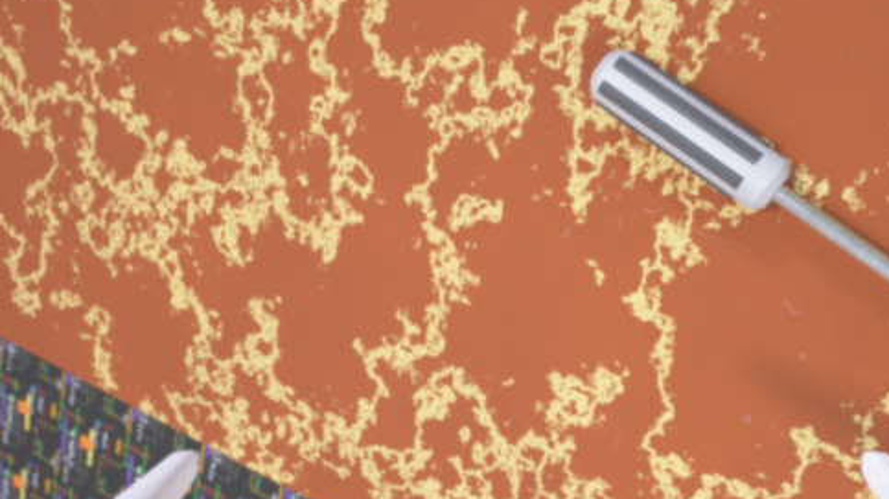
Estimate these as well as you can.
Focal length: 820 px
* **the point at [365, 277] or the point at [799, 267] closer to end-of-arm tool:** the point at [799, 267]
* **the screwdriver relative offset (hand frame):** 2.6 inches to the right, 0.8 inches up, 6.0 inches forward
